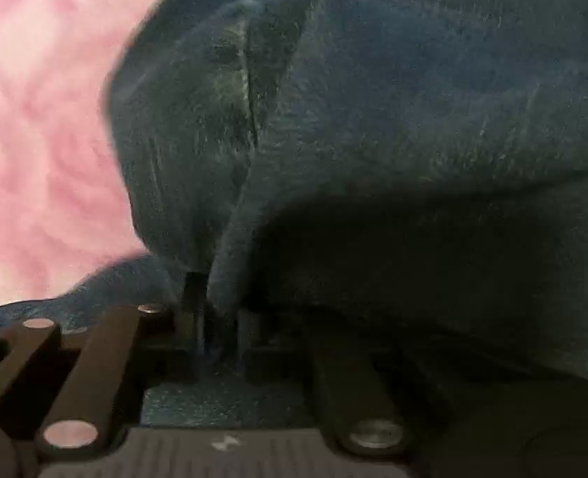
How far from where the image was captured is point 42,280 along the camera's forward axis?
20.8 cm

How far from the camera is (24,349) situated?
7.7cm

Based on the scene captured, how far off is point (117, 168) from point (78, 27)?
75 millimetres

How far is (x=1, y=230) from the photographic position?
0.690 ft

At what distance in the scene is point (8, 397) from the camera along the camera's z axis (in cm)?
6.4

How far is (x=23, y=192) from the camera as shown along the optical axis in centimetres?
21.2

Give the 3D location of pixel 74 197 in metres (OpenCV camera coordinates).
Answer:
(-0.094, -0.017, 0.212)

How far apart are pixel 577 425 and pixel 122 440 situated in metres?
0.06

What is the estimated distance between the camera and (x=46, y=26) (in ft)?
0.72

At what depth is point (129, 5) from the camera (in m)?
0.22

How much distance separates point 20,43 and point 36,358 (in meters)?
0.21

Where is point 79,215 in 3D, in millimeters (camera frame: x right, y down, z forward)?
(-91, -8, 211)

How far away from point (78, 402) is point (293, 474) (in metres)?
0.03

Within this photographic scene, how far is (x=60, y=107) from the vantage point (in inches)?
8.50

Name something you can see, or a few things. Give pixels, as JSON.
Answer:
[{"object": "jeans", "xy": [481, 47]}]
